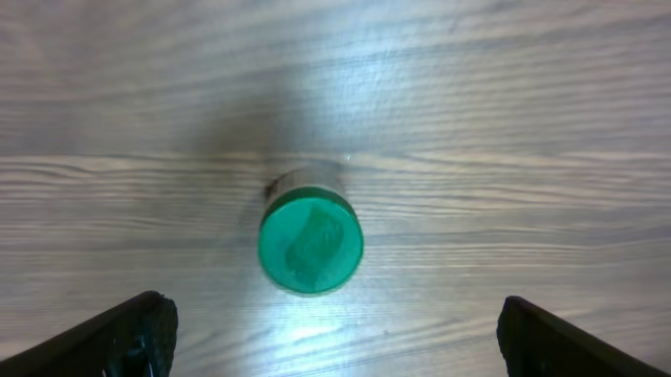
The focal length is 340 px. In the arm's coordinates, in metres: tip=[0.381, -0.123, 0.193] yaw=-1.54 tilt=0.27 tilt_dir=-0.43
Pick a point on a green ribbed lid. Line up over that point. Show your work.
Green ribbed lid: at (310, 240)
Going straight down, the gripper lands at: (312, 206)
Offset right in the image ~ -0.002 m
Offset up in the image ~ -0.022 m
Image right, in the arm's axes = (cos(yaw), sin(yaw)) = (cos(-1.54), sin(-1.54)) = (0.031, -1.000)
Image up, in the arm's axes = (-sin(yaw), cos(yaw)) = (1.000, 0.031)
Move = offset right * image right + offset up * image up = -0.002 * (0.031, -1.000) + (-0.022) * (1.000, 0.031) = (-0.022, 0.001) m
Goal = tip + move = (0.381, -0.123) + (-0.022, 0.001) = (0.359, -0.122) m
Length of the move = sqrt((-0.022)**2 + 0.001**2) = 0.022 m
Lined up before moving (within 0.02 m)? 0.022 >= 0.02, so no
